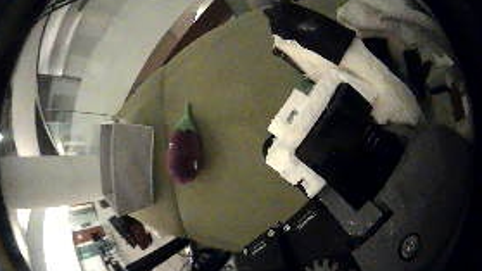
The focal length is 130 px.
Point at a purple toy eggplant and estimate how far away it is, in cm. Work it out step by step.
Location: (185, 145)
Endpoints: (170, 144), (199, 144)
Size in the image = 199 - 170 = 29 px
Physical size ~ 6.9 cm
Distance = focal length * physical size / size in the image = 130 * 6.9 / 29 = 30.9 cm
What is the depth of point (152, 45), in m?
2.637
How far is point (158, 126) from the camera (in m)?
0.457
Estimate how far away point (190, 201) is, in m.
0.387
